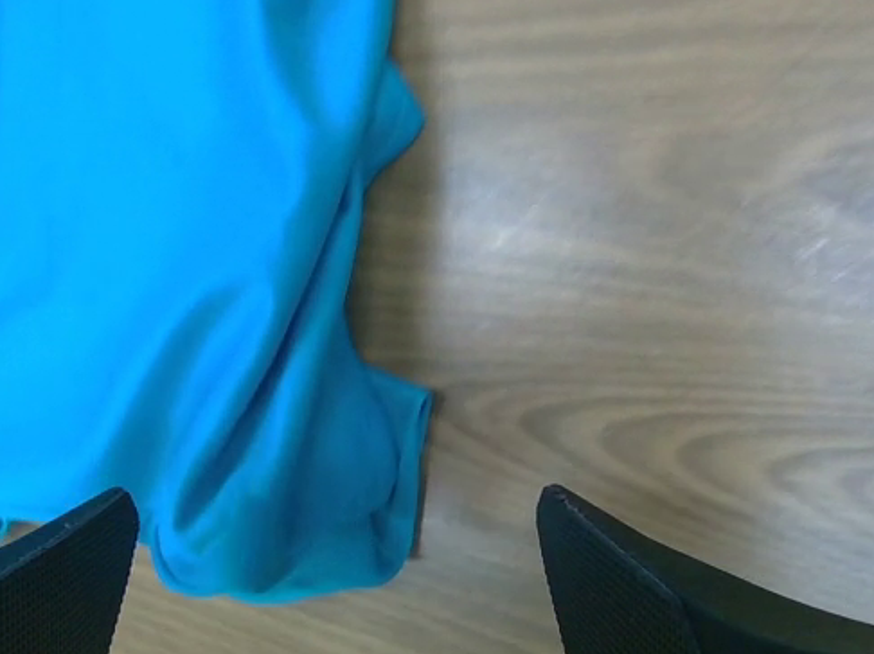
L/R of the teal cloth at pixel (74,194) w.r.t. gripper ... left
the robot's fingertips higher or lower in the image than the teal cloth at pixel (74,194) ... lower
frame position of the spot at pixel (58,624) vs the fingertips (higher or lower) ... lower
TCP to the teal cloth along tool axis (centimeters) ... 9
